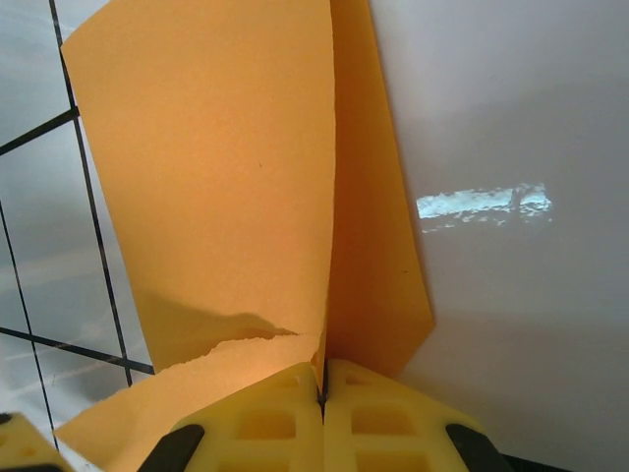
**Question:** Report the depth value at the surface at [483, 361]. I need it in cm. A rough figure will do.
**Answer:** 8

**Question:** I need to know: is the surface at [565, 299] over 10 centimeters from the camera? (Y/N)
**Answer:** N

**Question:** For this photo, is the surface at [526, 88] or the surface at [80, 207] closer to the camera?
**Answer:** surface at [526, 88]

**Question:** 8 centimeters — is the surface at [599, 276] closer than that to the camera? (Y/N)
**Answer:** Y

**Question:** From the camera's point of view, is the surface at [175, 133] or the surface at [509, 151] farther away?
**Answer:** surface at [175, 133]

